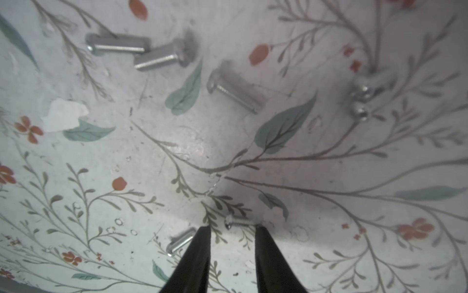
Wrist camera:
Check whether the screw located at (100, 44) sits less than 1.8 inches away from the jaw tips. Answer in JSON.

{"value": false}

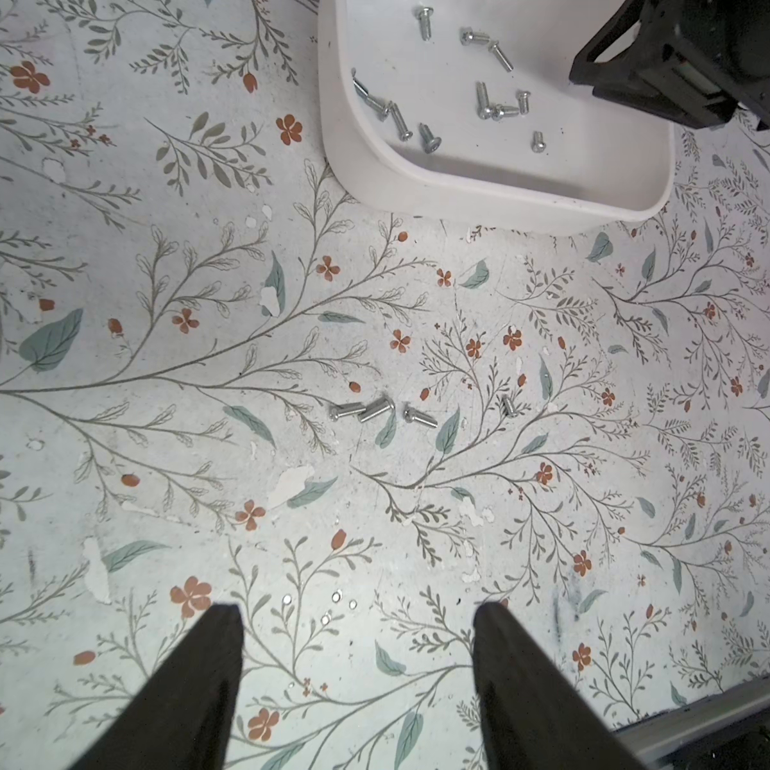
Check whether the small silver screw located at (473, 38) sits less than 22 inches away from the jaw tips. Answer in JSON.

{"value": true}

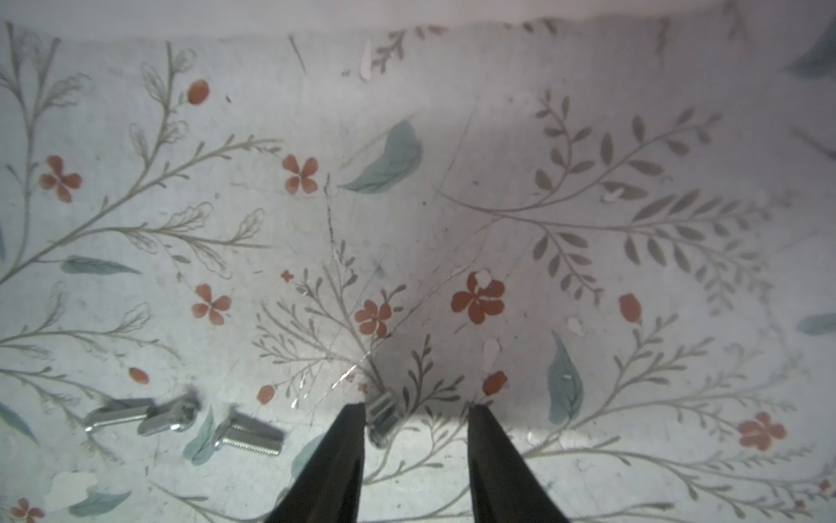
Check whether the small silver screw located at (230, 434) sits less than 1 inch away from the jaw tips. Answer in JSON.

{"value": false}

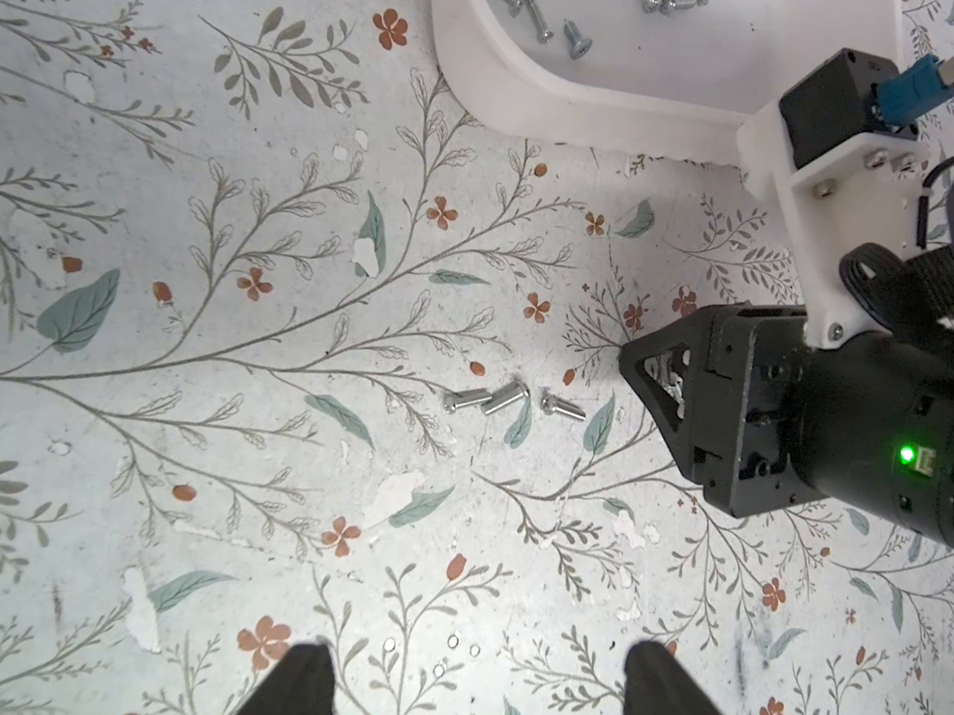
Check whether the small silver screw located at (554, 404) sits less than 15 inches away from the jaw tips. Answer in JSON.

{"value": true}

